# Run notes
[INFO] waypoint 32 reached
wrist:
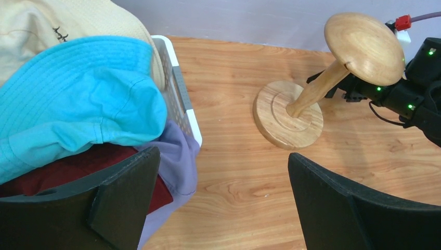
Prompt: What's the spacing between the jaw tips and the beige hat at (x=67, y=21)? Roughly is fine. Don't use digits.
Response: thirty-two centimetres

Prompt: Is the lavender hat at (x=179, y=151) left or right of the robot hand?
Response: left

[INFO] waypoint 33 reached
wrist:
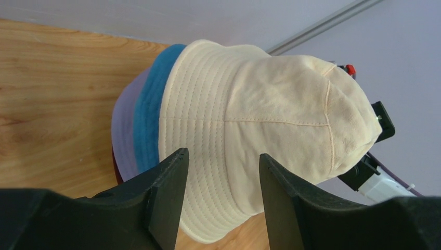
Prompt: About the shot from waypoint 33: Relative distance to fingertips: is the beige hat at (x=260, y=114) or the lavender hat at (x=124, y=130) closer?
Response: the beige hat

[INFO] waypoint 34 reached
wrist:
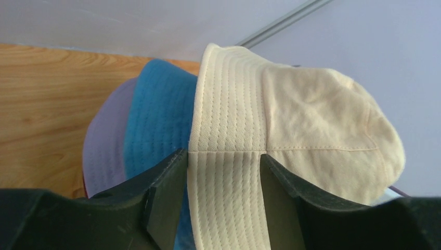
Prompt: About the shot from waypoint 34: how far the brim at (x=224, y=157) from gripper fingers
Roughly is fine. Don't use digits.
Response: one centimetre

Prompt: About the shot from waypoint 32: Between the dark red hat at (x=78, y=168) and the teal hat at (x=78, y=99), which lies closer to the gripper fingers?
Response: the dark red hat

